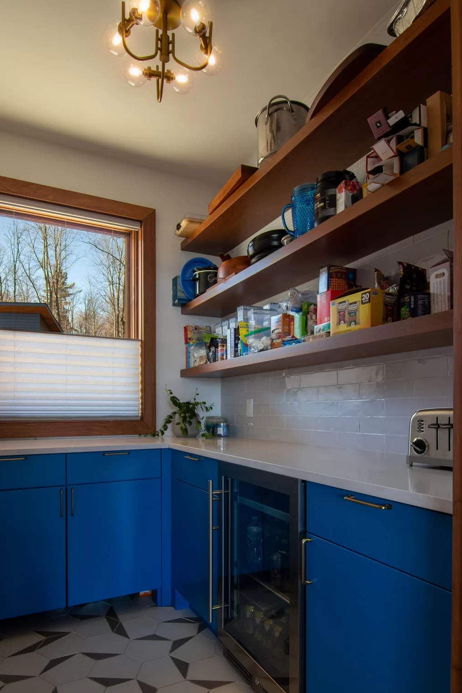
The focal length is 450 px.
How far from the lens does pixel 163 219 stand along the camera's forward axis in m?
3.28

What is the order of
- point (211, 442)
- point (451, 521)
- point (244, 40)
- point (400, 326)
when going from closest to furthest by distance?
point (451, 521), point (400, 326), point (244, 40), point (211, 442)

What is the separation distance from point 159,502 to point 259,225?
69.6 inches

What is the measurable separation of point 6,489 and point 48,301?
125cm

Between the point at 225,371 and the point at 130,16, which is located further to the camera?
the point at 225,371

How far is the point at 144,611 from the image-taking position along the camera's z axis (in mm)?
2446

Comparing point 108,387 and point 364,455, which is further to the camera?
point 108,387

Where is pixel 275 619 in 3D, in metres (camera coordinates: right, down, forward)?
(0.16, 0.98, 1.59)

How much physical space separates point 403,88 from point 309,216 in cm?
56

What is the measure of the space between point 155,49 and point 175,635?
9.19 ft

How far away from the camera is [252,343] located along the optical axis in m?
2.42

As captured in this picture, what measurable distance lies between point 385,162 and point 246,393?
185cm

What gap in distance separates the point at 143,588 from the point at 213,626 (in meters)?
0.57

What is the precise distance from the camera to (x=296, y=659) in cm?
136

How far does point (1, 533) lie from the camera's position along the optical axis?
2.14 meters

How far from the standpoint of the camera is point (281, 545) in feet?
5.15

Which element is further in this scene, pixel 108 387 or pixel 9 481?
pixel 108 387

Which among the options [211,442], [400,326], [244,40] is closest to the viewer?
[400,326]

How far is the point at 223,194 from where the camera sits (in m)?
2.57

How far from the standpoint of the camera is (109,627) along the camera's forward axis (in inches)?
88.9

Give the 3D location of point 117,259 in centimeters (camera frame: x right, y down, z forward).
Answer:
(-81, -62, 321)

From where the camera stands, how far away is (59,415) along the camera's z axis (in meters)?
2.83

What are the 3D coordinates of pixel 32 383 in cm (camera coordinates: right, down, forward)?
(-124, 23, 278)
